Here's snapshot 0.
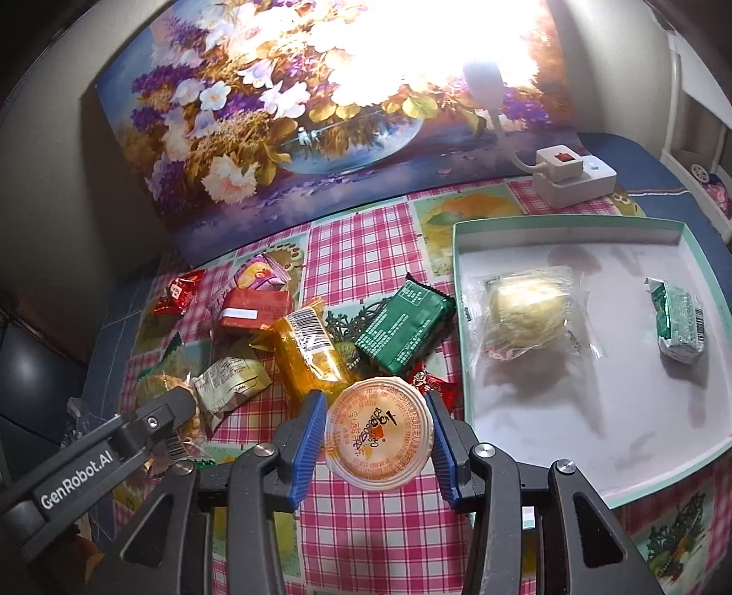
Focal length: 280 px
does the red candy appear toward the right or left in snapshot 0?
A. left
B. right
A
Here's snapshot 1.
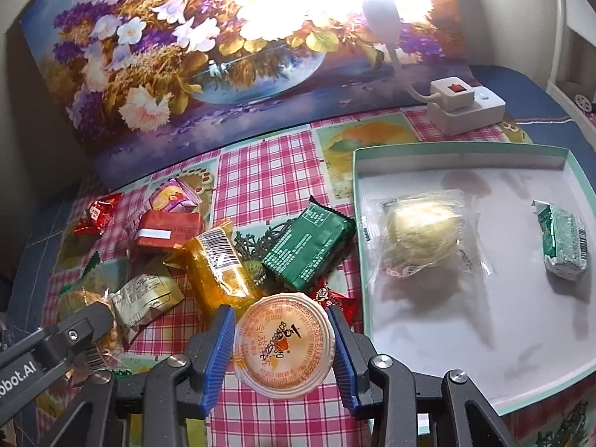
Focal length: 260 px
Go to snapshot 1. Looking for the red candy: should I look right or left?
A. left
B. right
A
